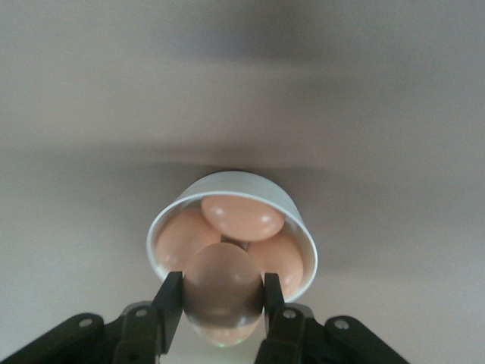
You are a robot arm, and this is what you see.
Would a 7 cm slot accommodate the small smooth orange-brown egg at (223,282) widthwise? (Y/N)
Y
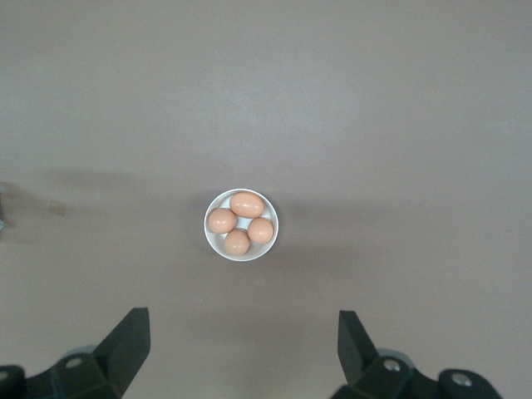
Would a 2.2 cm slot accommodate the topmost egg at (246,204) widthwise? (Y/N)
N
